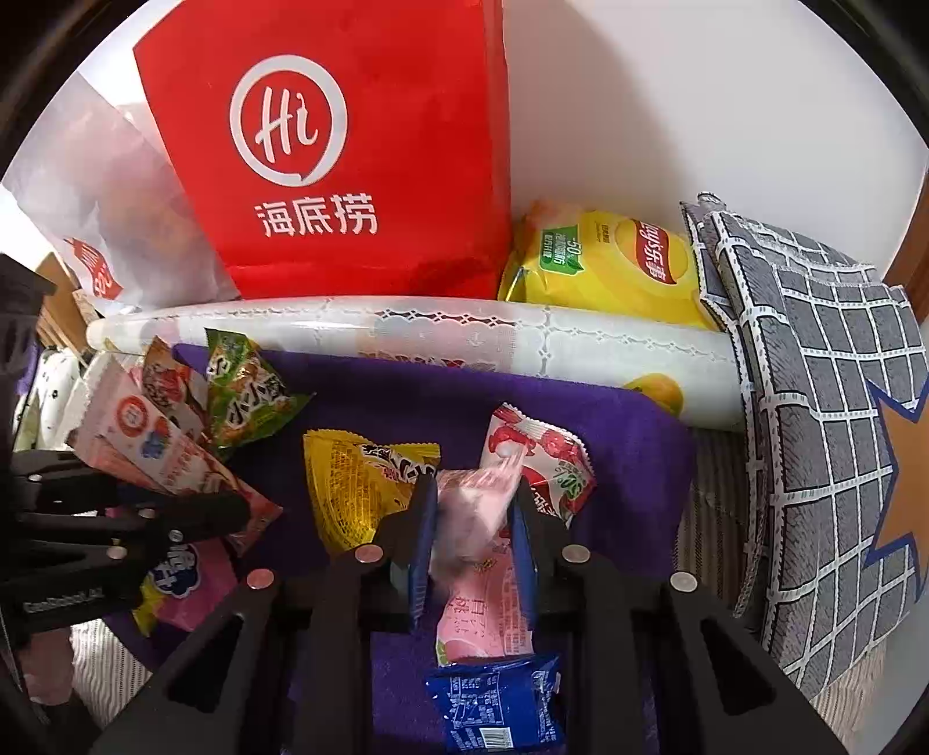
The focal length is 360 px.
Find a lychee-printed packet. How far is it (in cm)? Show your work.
Pixel: (556, 465)
Edges: (488, 429), (589, 494)
Span in the image = √((589 − 488)² + (494 − 429)²) = 120 px
True span ≈ 5.8 cm
Depth = focal length × true span / span in the image = 360 × 5.8 / 120 = 17.4 cm
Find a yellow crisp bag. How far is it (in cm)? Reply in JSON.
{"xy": [575, 258], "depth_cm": 21.1}
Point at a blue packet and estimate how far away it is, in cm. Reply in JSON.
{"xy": [508, 687], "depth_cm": 9.8}
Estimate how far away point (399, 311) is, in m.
0.18
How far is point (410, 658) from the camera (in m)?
0.13
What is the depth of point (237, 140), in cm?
13.6
